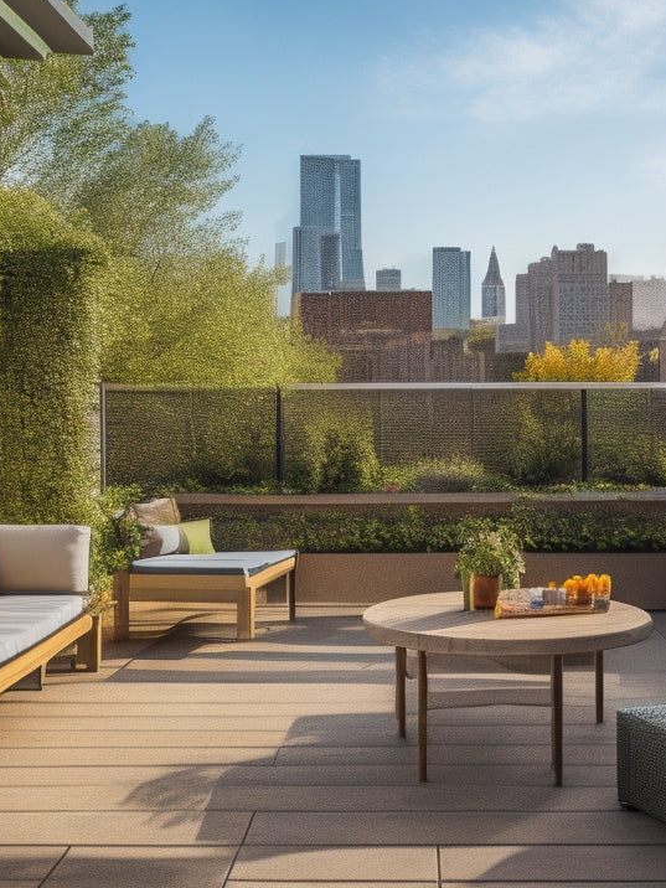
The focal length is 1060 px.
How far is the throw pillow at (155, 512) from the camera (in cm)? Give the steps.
Opposite edges: (135, 513), (179, 510)
Actual span ~ 30.0 cm
Apparent span = sqrt((179 - 135)**2 + (513 - 510)**2) = 44 px
Depth = focal length * actual span / apparent span = 1060 * 30.0 / 44 = 722.7 cm
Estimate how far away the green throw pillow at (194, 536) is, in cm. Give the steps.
Opposite edges: (194, 520), (199, 554)
Actual span ~ 22.9 cm
Apparent span = sqrt((199 - 194)**2 + (554 - 520)**2) = 34 px
Depth = focal length * actual span / apparent span = 1060 * 22.9 / 34 = 713.9 cm
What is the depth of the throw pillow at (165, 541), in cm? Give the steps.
Opposite edges: (140, 549), (186, 543)
Actual span ~ 29.2 cm
Apparent span = sqrt((186 - 140)**2 + (549 - 543)**2) = 46 px
Depth = focal length * actual span / apparent span = 1060 * 29.2 / 46 = 672.9 cm
